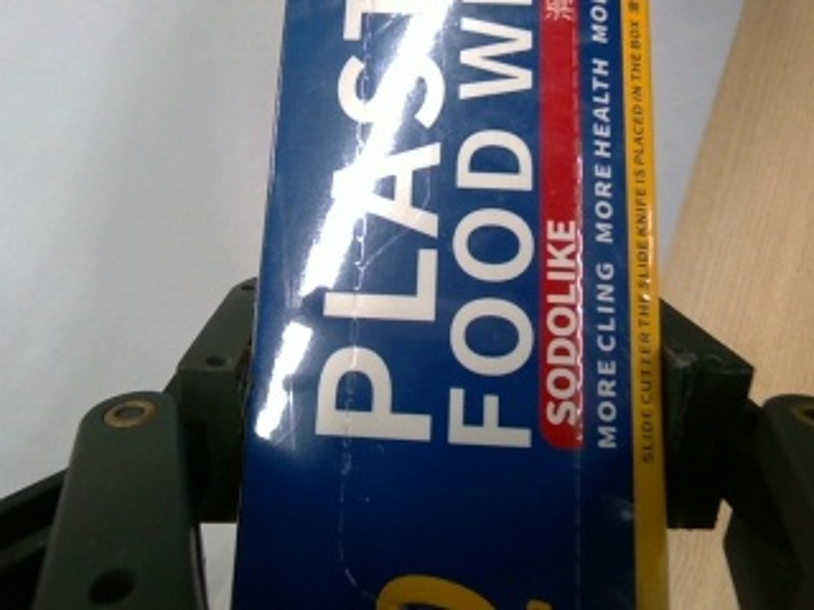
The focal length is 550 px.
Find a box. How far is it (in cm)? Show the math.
Location: (456, 461)
Opposite edges: (258, 305), (655, 305)
Span in the image = 655 − 258 = 397 px
Physical span ≈ 5.1 cm
Depth = focal length × physical span / span in the image = 550 × 5.1 / 397 = 7.1 cm
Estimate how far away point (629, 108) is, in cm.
7.3
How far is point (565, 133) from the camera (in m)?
0.073
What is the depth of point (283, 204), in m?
0.075
